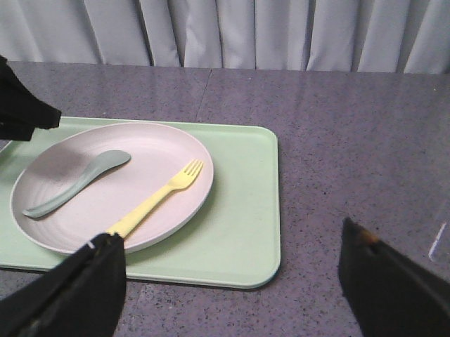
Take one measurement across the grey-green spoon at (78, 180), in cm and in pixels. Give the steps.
Actual size ≈ 13.8 cm
Endpoints: (26, 215), (123, 151)
Size in pixels = √((123 − 26)² + (215 − 151)²) = 116 px
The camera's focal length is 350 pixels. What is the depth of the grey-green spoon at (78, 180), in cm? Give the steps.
Distance = focal length × actual size / size in pixels = 350 × 13.8 / 116 = 41.6 cm
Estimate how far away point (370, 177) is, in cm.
44.4
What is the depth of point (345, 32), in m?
0.66
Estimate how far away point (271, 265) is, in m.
0.34
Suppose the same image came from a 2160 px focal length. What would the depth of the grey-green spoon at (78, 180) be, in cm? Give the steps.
Distance = focal length × actual size / size in pixels = 2160 × 13.8 / 116 = 257.0 cm
